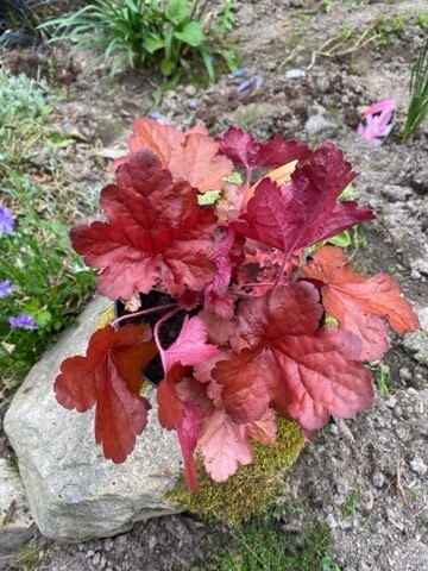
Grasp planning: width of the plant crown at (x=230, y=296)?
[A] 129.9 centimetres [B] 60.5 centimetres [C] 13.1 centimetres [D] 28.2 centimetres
[D] 28.2 centimetres
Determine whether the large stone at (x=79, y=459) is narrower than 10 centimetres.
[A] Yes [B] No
[B] No
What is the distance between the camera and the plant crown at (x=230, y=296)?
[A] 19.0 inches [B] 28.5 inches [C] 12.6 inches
[B] 28.5 inches
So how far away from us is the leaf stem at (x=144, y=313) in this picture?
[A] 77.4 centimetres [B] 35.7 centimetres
[A] 77.4 centimetres
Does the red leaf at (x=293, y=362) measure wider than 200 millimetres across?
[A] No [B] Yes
[A] No
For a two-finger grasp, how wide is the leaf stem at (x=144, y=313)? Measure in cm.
0.3 centimetres.
